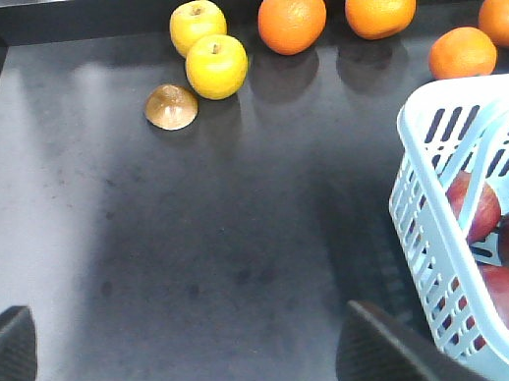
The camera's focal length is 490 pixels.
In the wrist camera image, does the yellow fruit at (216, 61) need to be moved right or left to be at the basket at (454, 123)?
Right
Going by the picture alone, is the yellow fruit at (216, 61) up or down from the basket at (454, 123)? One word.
Up
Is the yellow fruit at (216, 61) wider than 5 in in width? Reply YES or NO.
NO
